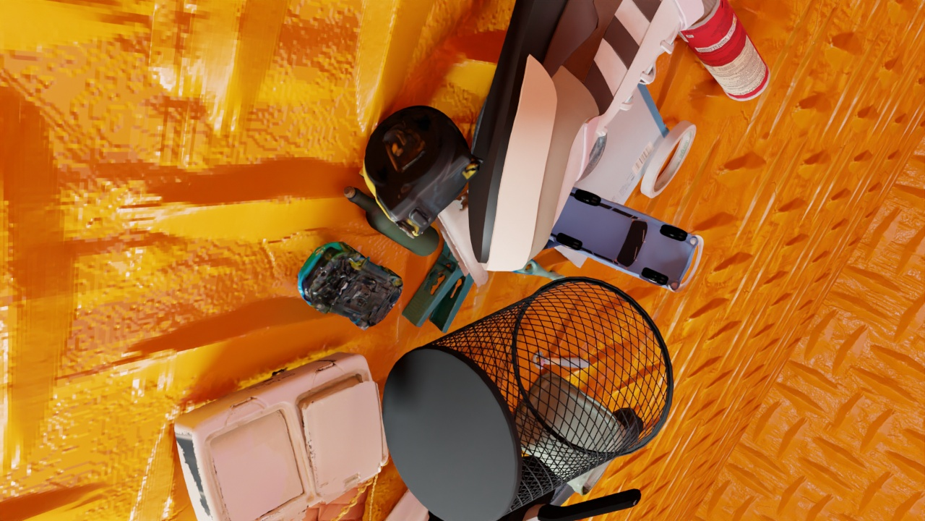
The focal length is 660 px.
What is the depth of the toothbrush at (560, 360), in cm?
85.2
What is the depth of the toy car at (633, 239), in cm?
60.9
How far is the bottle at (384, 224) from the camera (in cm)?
47.0
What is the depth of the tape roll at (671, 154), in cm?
75.2
